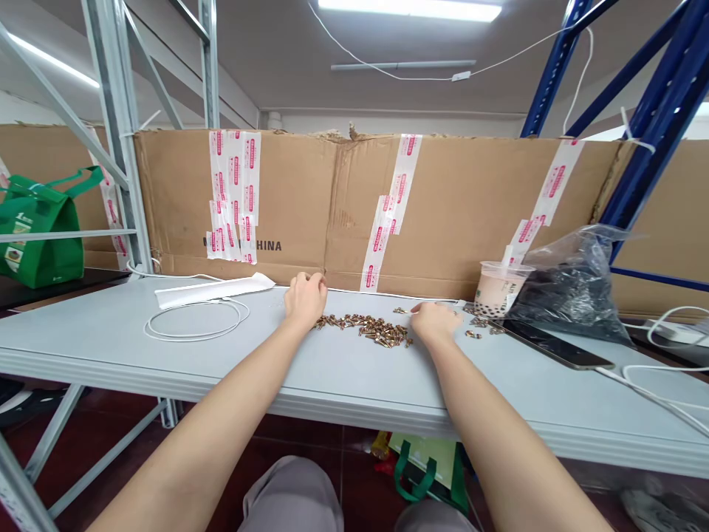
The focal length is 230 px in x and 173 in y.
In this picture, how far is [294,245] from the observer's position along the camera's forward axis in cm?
59.6

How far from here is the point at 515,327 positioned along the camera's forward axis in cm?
59.0

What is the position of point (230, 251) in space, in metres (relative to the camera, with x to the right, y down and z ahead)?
(-0.346, -0.051, 0.594)

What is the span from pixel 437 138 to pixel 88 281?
0.963 m

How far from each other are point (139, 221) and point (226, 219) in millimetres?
241

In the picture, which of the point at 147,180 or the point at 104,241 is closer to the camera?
the point at 147,180

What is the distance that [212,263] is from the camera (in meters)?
0.605

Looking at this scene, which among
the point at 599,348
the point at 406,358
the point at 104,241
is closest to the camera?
the point at 406,358

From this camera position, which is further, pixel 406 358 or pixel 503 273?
pixel 503 273

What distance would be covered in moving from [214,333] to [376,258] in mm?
423

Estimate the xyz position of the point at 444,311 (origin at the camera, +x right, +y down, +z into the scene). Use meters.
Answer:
(0.149, 0.104, 0.423)

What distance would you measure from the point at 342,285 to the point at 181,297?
38.5 centimetres

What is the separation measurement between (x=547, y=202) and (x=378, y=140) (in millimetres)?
416

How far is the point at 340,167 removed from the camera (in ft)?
1.754

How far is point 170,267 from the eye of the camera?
2.009ft

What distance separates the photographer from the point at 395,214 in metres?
0.573

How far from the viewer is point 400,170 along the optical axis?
53.7 cm

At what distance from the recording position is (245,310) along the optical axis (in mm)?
434

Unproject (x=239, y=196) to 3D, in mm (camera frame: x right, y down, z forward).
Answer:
(-289, -230, 542)

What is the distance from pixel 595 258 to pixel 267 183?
72.1 centimetres

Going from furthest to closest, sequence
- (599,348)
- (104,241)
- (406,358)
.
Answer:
1. (104,241)
2. (599,348)
3. (406,358)

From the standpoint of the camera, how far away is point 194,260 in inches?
23.71

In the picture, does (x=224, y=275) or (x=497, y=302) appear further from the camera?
(x=224, y=275)
